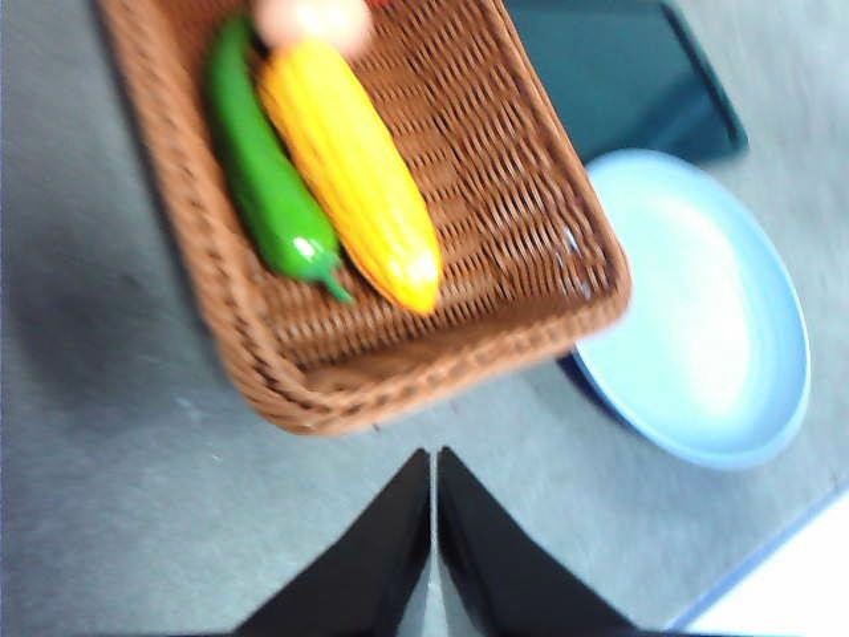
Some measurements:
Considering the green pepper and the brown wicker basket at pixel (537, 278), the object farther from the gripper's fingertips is the brown wicker basket.
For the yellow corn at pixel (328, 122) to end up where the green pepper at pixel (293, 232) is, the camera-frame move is 1.3 cm to the left, 5.1 cm down and 1.0 cm back.
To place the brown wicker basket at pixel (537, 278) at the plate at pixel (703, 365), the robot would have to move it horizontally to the right in the image.
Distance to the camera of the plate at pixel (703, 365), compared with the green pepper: farther.
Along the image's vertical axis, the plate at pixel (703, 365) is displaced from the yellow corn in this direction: down.
